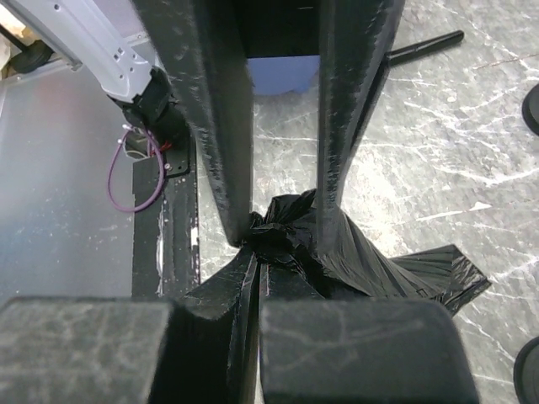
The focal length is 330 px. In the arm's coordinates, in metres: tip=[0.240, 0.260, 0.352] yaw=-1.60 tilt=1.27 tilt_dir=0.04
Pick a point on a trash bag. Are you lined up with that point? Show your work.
Trash bag: pixel (341, 282)
Where the gripper would land, going straight down: (263, 241)
Gap right in the image ≈ 0.032 m
Gap up in the image ≈ -0.017 m
Image right, in the arm's axes = (cos(yaw), sin(yaw)) = (cos(-1.60), sin(-1.60)) = (-0.029, -1.000)
Image up, in the arm's axes = (-sin(yaw), cos(yaw)) = (1.000, -0.029)
Move = gap right × image right + gap up × image up = 0.032 × (-0.029, -1.000) + (-0.017) × (1.000, -0.029) = (-0.018, -0.032) m
New position = tip + move = (0.240, 0.260) + (-0.018, -0.032) = (0.222, 0.228) m
Length of the move = √((-0.018)² + (-0.032)²) = 0.037 m
Lined up (within 0.02 m)? 0.037 ≥ 0.02, so no
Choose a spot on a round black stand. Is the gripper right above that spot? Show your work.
Round black stand: pixel (526, 364)
Where the gripper would land, going straight down: (263, 241)
Gap right in the image ≈ 0.216 m
Gap up in the image ≈ -0.070 m
Image right, in the arm's axes = (cos(yaw), sin(yaw)) = (cos(-1.60), sin(-1.60)) = (-0.029, -1.000)
Image up, in the arm's axes = (-sin(yaw), cos(yaw)) = (1.000, -0.029)
Move = gap right × image right + gap up × image up = 0.216 × (-0.029, -1.000) + (-0.070) × (1.000, -0.029) = (-0.076, -0.214) m
New position = tip + move = (0.240, 0.260) + (-0.076, -0.214) = (0.164, 0.046) m
Length of the move = √((-0.076)² + (-0.214)²) = 0.227 m
Lined up (within 0.02 m)? 0.227 ≥ 0.02, so no
